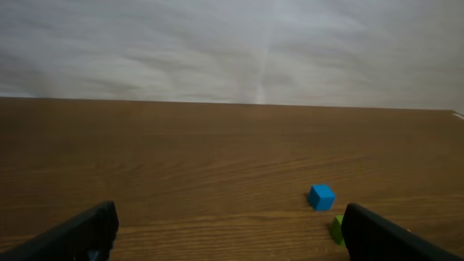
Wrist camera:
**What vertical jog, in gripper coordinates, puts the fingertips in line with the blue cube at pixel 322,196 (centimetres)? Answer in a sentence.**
The gripper's vertical error to the blue cube at pixel 322,196, expressed in its own frame, is 16.3 centimetres down.

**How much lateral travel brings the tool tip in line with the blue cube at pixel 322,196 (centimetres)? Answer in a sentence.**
The lateral shift required before the jaws line up with the blue cube at pixel 322,196 is 12.7 centimetres right.

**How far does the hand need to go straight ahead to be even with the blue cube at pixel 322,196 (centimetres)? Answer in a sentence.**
For the fingertips to be even with the blue cube at pixel 322,196, the arm must advance 20.1 centimetres.

